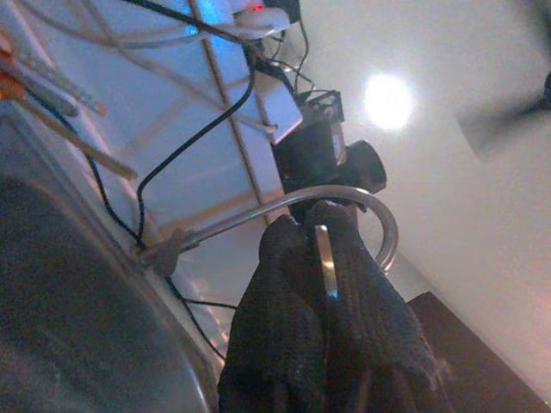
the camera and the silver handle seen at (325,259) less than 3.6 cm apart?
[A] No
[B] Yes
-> [A]
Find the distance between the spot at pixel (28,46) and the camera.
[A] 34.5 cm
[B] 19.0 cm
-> [A]
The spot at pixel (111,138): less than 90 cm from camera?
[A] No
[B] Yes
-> [B]
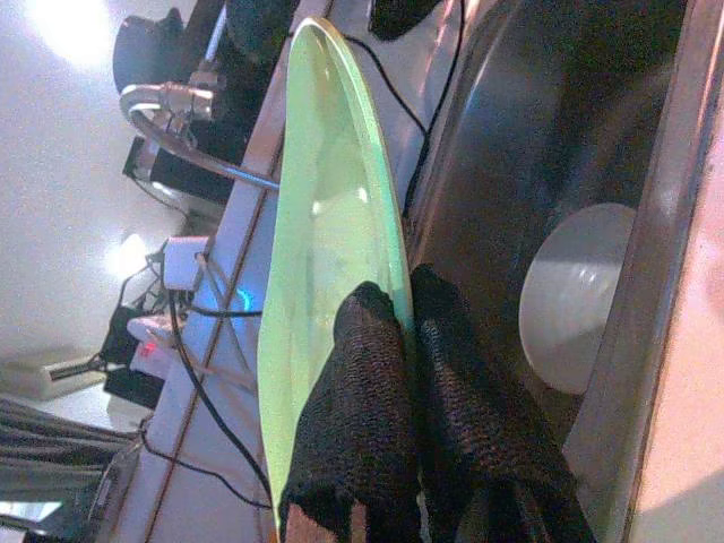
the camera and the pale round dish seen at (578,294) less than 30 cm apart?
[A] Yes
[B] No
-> [B]
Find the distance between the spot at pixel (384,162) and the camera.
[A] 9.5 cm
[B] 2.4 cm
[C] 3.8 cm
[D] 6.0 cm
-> [A]
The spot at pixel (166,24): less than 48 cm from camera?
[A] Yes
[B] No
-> [B]
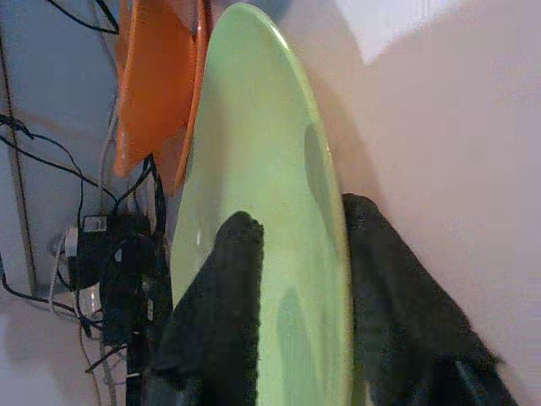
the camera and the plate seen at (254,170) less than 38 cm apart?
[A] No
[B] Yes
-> [B]
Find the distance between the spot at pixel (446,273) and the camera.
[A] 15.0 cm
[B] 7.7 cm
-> [B]
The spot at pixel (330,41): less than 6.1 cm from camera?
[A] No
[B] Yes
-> [A]
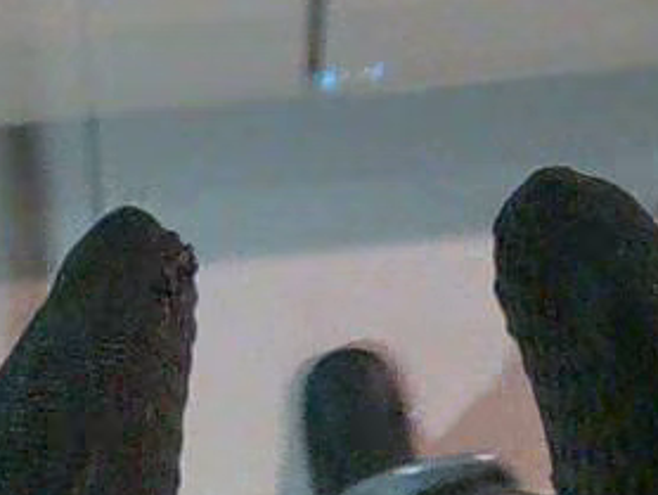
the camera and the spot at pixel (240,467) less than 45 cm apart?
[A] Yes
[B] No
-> [B]
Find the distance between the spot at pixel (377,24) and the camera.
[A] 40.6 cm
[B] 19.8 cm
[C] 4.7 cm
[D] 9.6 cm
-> [A]
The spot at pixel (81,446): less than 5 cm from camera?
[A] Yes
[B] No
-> [B]
